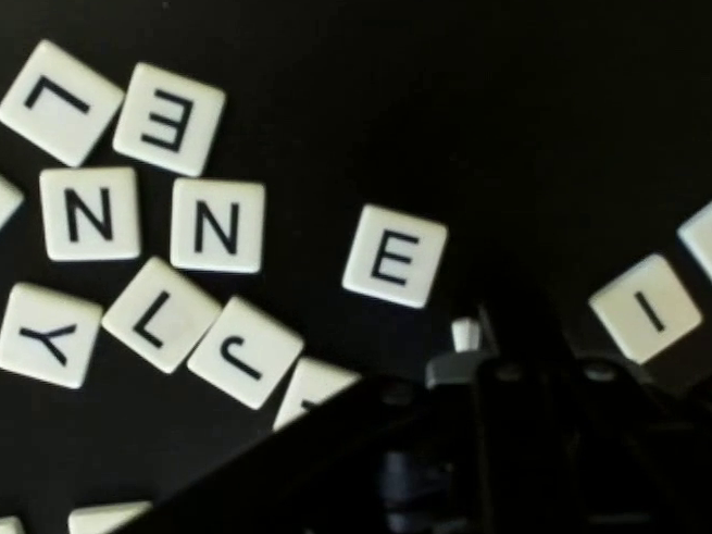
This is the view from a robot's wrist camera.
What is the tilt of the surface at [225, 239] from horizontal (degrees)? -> 1
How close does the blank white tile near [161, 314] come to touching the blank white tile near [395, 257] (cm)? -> 2.7
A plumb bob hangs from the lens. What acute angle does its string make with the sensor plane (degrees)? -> 77
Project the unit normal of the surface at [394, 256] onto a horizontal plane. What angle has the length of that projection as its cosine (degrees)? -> 90
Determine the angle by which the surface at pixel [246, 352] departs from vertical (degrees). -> 89
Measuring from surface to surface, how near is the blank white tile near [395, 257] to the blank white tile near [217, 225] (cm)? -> 1.8
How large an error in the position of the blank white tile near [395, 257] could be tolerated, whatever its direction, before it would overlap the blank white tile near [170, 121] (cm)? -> 3.4
